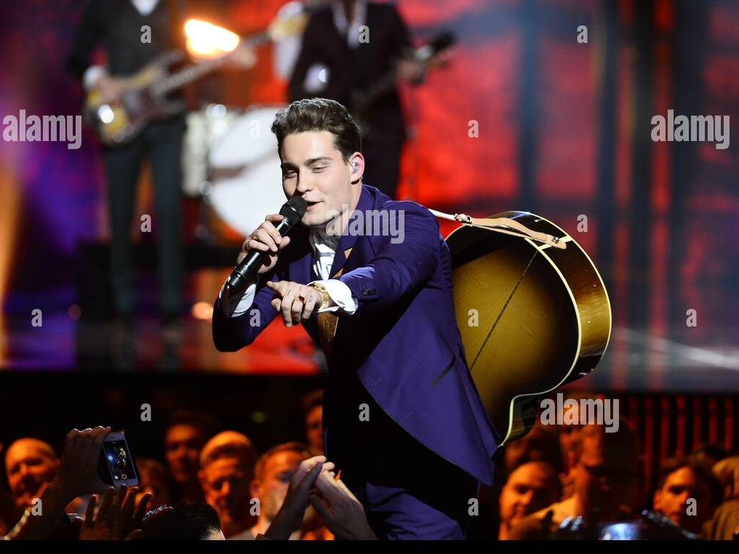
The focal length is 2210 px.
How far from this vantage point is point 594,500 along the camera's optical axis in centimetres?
680

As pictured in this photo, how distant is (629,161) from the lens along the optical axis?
1867 centimetres

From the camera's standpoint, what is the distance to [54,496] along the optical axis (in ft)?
15.1

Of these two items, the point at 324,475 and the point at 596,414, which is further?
the point at 596,414

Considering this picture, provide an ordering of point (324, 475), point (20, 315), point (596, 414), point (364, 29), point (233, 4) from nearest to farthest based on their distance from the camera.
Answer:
point (324, 475) → point (596, 414) → point (364, 29) → point (20, 315) → point (233, 4)

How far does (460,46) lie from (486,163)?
103 cm

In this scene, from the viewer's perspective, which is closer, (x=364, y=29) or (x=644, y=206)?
(x=364, y=29)

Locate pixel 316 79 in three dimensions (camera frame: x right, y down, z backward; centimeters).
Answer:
(-26, -98, -1098)

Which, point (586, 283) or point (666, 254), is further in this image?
point (666, 254)

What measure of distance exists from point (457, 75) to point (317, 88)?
7.25 m

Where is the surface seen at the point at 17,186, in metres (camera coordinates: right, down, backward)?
(-2.56, -0.66, -16.07)

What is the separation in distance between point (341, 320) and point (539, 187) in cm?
1381

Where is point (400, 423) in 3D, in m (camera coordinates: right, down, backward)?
(0.06, 0.30, -4.53)

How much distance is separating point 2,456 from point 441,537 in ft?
13.7

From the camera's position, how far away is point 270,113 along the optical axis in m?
12.7

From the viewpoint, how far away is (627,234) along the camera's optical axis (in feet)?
61.9

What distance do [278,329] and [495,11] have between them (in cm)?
575

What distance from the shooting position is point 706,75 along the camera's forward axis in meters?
18.2

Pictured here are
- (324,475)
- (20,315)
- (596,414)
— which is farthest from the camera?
(20,315)

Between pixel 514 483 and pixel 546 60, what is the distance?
11.5 meters

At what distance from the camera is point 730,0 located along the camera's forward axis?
17.9 meters

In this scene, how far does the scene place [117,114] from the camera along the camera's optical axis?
11569 mm

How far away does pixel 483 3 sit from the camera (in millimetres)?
17828
